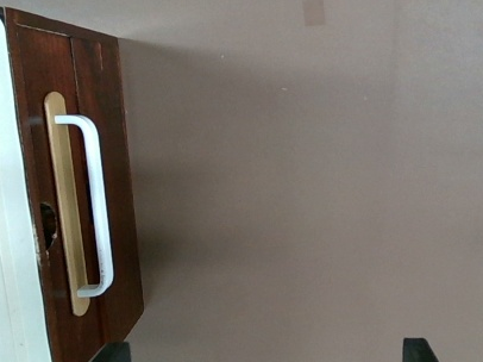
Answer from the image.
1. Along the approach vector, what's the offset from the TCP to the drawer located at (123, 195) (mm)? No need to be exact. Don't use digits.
three hundred seventy-nine millimetres
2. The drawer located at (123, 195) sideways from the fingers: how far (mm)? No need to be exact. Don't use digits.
one hundred ninety-two millimetres left
